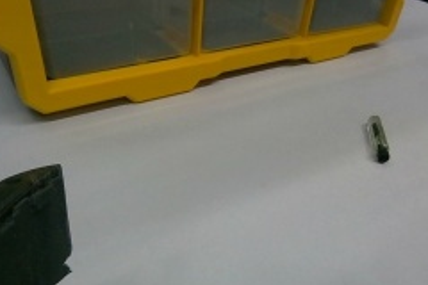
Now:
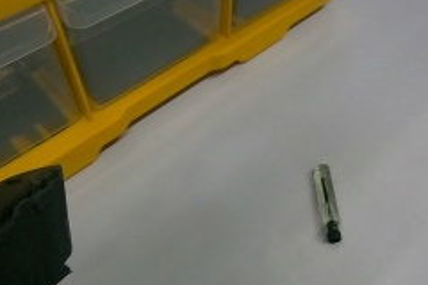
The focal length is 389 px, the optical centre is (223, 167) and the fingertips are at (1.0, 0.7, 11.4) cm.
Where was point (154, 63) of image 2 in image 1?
[250, 33]
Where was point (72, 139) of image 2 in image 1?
[181, 63]
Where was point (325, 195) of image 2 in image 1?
[375, 133]
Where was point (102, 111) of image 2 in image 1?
[206, 54]
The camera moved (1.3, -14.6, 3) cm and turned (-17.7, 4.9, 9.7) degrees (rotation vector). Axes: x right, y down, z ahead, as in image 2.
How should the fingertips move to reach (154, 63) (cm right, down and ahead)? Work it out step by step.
Same point in image 1: (250, 33)
Lens distortion: small
Corrected for the turn = (250, 33) rotated by (17.7, -4.9, -9.7) degrees = (180, -123)
Shift in y = -123 - 63 = -186 px
Pixels from centre = -123 - 167 = -290 px
Depth = (focal length × move down - pixels from centre × move ahead) / shift = (389 × (-14.6) - (-290) × 3) / (-186) = (-5679.4 - (-870)) / (-186) = -4809.4 / (-186) = 25.9 cm
Right of the camera = (x - centre x) × depth / focal length = (154 - 223) × 25.9 / 389 = -4.6 cm
Down from the camera = (y - centre y) × depth / focal length = (63 - 167) × 25.9 / 389 = -6.9 cm
From the fingertips = (right, down, depth) - fingertips = (-4.6, -6.9, 25.9) - (1.0, 0.7, 11.4) = (-5.6, -7.6, 14.5) cm
Would closing now pinch that exact spot? no
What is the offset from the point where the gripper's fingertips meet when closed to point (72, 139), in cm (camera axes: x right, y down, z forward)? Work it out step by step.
Same point in image 1: (181, 63)
Lens distortion: small
Corrected for the turn = (181, 63) rotated by (17.7, -4.9, -9.7) degrees = (107, -71)
Shift in y = -71 - 139 = -210 px
Pixels from centre = -71 - 167 = -238 px
Depth = (focal length × move down - pixels from centre × move ahead) / shift = (389 × (-14.6) - (-238) × 3) / (-210) = (-5679.4 - (-714)) / (-210) = -4965.4 / (-210) = 23.6 cm
Right of the camera = (x - centre x) × depth / focal length = (72 - 223) × 23.6 / 389 = -9.2 cm
Down from the camera = (y - centre y) × depth / focal length = (139 - 167) × 23.6 / 389 = -1.7 cm
From the fingertips = (right, down, depth) - fingertips = (-9.2, -1.7, 23.6) - (1.0, 0.7, 11.4) = (-10.2, -2.4, 12.2) cm
Would closing now pinch that exact spot? no
